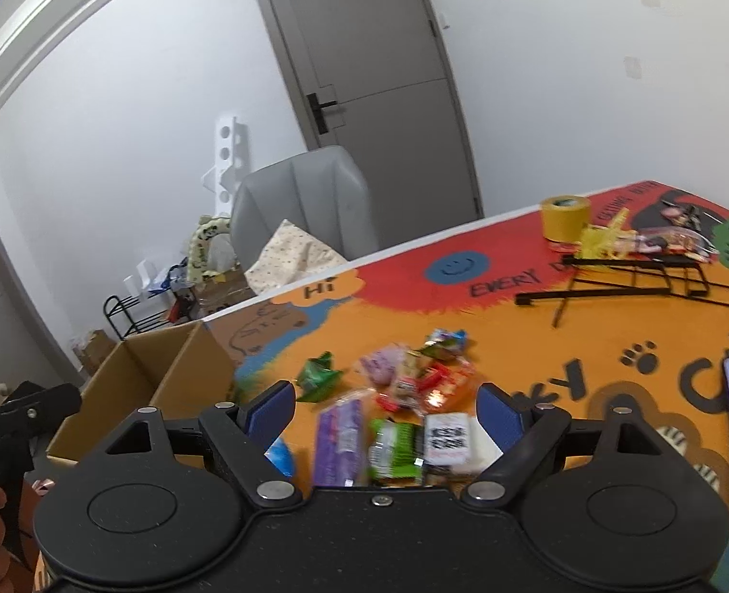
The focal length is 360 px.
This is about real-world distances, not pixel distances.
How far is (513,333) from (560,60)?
95.4 cm

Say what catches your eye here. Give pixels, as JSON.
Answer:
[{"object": "black wire rack", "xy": [626, 282]}]

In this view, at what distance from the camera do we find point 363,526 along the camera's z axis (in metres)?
0.049

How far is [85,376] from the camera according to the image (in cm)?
224.6

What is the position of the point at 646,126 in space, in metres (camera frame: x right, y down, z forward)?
(0.649, -0.404, 0.574)

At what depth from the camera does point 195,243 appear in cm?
161.5

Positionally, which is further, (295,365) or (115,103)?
(115,103)

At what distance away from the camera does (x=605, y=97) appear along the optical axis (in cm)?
67.2

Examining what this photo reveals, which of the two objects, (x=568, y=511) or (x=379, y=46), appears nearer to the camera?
(x=568, y=511)

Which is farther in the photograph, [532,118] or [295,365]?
[532,118]

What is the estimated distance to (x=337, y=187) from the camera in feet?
3.482

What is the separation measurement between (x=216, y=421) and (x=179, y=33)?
223.6 centimetres

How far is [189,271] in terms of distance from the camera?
170.0 cm

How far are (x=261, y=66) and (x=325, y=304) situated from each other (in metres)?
1.697

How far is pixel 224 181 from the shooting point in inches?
67.17

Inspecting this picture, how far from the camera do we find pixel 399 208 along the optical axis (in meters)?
2.040

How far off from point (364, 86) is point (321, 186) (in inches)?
39.09

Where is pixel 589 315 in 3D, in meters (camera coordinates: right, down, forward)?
(0.240, 0.020, 0.332)
